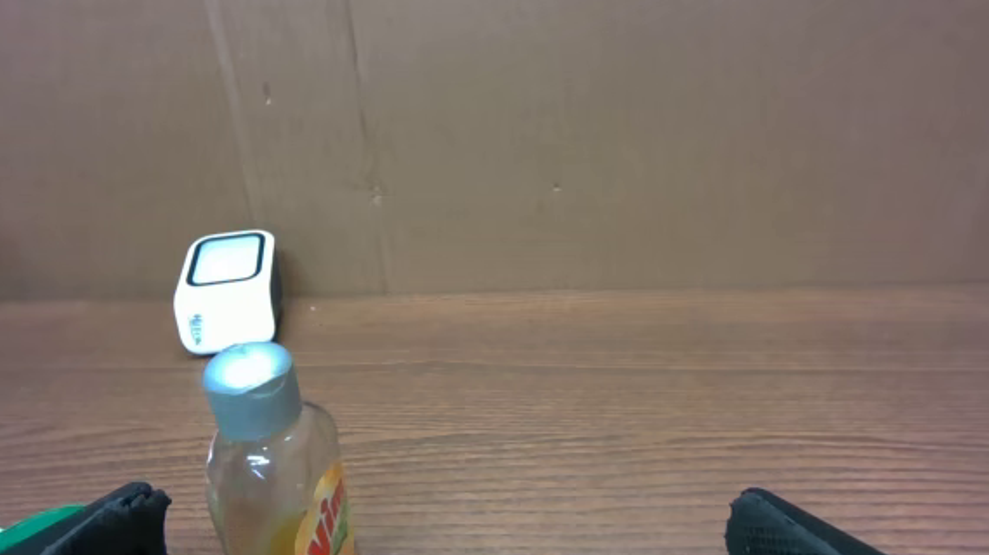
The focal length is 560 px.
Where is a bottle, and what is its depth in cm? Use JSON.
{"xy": [285, 502], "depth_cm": 20.4}
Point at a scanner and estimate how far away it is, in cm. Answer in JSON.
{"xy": [229, 288], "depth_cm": 53.4}
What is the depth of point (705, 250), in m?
0.584
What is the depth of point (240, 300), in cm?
53.2
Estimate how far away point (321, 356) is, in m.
0.534
